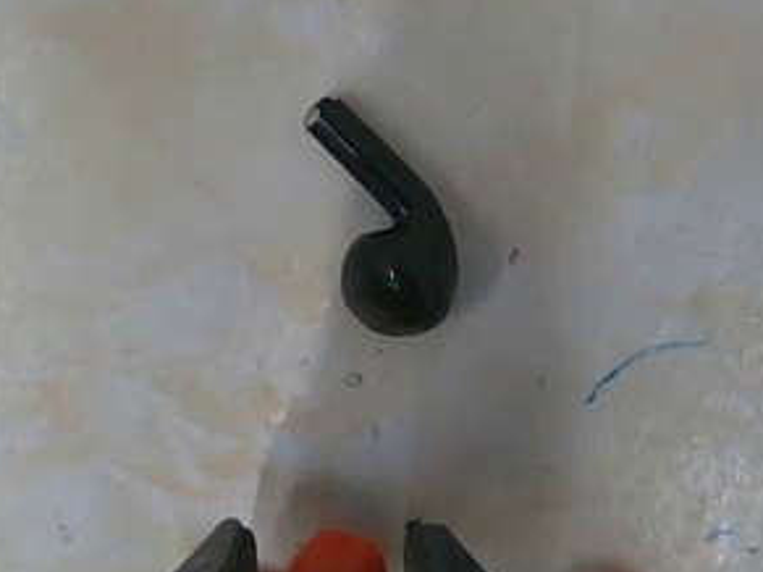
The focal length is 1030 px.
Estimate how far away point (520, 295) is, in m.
0.141
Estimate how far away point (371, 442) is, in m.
0.151
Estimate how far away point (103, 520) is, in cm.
16.2
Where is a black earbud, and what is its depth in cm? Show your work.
Pixel: (399, 274)
Endpoints: (367, 126), (412, 334)
Size in the image = sqrt((412 - 367)**2 + (334 - 126)**2) = 213 px
Real size ~ 2.8 cm
Depth = focal length * real size / size in the image = 1030 * 2.8 / 213 = 13.5 cm
